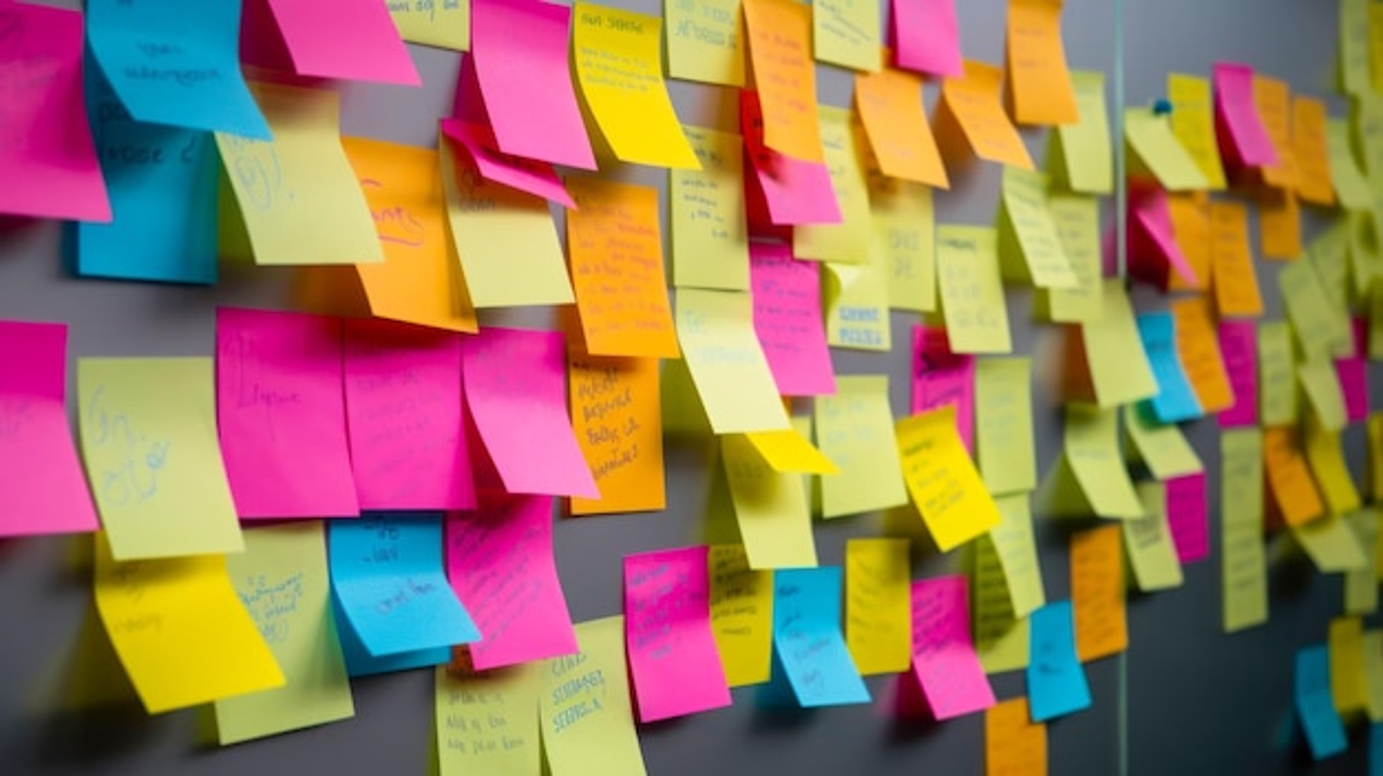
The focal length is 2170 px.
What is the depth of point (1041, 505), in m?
1.092
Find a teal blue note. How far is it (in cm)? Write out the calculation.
Position in the image: (1054, 664)
Endpoints: (1052, 602), (1057, 715)
Apparent span = sqrt((1057 - 1052)**2 + (715 - 602)**2) = 113 px
Physical span ~ 5.7 cm
Distance from the camera = focal length * physical span / apparent span = 2170 * 5.7 / 113 = 109.5 cm
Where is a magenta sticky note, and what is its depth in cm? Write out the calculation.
Position in the image: (283, 414)
Endpoints: (264, 310), (301, 516)
Apparent span = sqrt((301 - 264)**2 + (516 - 310)**2) = 209 px
Physical span ~ 7.4 cm
Distance from the camera = focal length * physical span / apparent span = 2170 * 7.4 / 209 = 76.8 cm
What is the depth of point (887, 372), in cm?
99.8
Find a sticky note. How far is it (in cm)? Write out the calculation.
Position in the image: (288, 633)
Endpoints: (288, 525), (288, 730)
Apparent span = 730 - 525 = 205 px
Physical span ~ 7.3 cm
Distance from the camera = focal length * physical span / apparent span = 2170 * 7.3 / 205 = 77.3 cm
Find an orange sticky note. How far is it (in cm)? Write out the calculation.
Position in the image: (409, 237)
Endpoints: (383, 142), (438, 328)
Apparent span = sqrt((438 - 383)**2 + (328 - 142)**2) = 194 px
Physical span ~ 7.1 cm
Distance from the camera = focal length * physical span / apparent span = 2170 * 7.1 / 194 = 79.4 cm
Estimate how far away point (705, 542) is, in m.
0.915
